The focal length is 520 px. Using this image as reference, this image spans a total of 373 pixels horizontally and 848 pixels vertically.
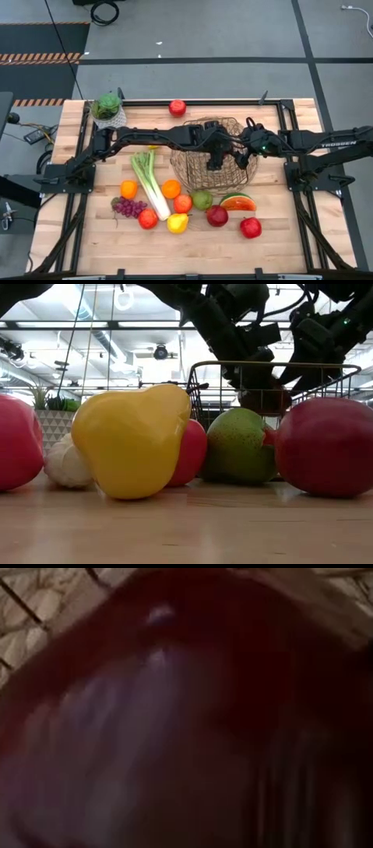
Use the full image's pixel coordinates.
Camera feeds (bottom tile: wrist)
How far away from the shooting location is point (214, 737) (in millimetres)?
61

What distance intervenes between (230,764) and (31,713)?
2.7 cm

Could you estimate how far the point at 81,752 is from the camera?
6.4 cm

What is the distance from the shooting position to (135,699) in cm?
6.2

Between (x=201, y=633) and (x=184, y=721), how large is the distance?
0.011 m

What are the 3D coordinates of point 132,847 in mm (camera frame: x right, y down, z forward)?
(-6, 16, 61)

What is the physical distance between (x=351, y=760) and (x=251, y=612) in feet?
0.072

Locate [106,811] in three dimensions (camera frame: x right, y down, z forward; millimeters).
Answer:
(-9, 12, 62)

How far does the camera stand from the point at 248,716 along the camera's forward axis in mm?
62

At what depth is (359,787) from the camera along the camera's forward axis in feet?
0.207

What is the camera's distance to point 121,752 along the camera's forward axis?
6.2 cm

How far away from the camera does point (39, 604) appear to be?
0.258 metres

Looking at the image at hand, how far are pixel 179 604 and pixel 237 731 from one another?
1.8 cm

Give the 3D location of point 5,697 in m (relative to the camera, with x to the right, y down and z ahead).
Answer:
(-0.025, -0.002, 0.072)

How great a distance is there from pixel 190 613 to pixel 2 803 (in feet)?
0.113

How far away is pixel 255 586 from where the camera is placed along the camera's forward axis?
70 mm

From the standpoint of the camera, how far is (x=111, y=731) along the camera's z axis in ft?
0.205
